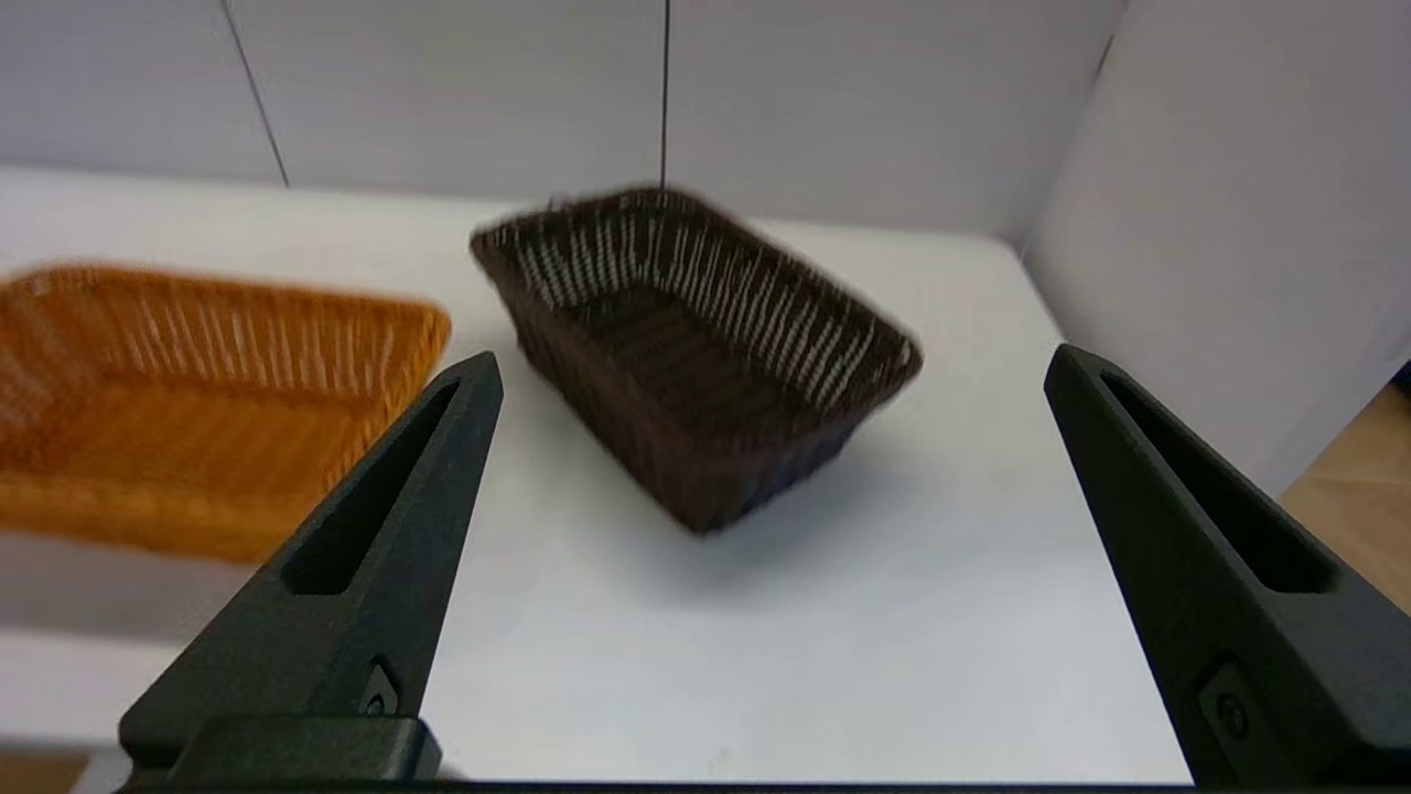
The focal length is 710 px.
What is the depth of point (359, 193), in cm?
75.1
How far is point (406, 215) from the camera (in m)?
0.718
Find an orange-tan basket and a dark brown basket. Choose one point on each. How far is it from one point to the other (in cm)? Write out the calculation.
Orange-tan basket: at (200, 408), depth ≈ 48.2 cm
Dark brown basket: at (696, 352), depth ≈ 55.9 cm
Difference across the image ≈ 34.0 cm
Depth difference = 55.9 - 48.2 = 7.7 cm
Distance = √(difference across the image² + depth difference²) = √(34.0² + 7.7²) = 34.9 cm
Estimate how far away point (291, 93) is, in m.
0.673
